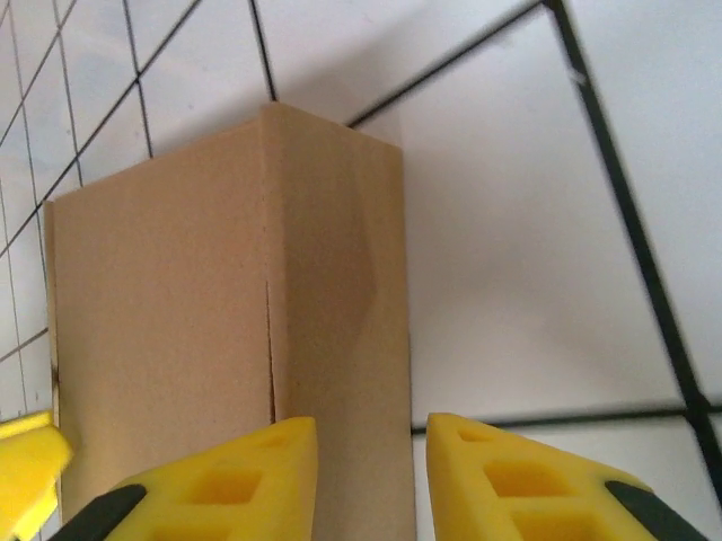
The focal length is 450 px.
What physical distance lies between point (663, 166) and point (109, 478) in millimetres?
197

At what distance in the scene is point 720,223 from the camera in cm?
8.8

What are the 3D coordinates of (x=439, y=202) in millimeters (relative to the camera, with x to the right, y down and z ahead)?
(23, -21, 128)

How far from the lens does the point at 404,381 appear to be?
0.134 meters

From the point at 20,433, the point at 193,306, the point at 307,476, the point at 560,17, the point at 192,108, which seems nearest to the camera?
the point at 307,476

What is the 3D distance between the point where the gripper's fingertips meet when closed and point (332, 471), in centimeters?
2.6

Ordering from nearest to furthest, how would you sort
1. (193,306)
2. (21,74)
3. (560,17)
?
1. (560,17)
2. (193,306)
3. (21,74)

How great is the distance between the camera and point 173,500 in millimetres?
61

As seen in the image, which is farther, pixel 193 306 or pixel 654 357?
pixel 193 306

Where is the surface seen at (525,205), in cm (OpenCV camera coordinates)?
(4.2, -1.8, 11.3)

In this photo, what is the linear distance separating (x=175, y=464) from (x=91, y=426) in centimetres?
12.8

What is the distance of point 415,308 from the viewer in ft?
0.440

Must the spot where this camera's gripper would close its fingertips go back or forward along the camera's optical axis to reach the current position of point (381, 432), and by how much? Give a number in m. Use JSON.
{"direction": "forward", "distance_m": 0.033}

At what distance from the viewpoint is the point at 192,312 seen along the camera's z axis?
0.128m

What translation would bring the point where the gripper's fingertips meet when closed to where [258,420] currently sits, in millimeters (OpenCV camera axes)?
(-28, 2, 19)

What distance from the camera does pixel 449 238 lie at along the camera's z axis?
12.6cm

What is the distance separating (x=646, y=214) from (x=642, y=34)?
0.128ft

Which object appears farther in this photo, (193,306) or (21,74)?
(21,74)

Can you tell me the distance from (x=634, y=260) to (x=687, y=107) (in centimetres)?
3.3

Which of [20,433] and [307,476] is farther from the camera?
[20,433]

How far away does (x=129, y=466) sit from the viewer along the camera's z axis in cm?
15.3

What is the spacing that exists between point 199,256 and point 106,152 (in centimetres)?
20.0

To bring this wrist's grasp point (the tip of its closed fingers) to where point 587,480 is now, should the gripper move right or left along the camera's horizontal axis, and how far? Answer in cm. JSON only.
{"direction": "right", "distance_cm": 3.0}

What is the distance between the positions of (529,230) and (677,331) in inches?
1.52

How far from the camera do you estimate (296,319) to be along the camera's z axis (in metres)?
0.106

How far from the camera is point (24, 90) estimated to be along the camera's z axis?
379 mm

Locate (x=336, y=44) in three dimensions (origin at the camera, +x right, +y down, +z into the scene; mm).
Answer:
(-8, -79, 151)
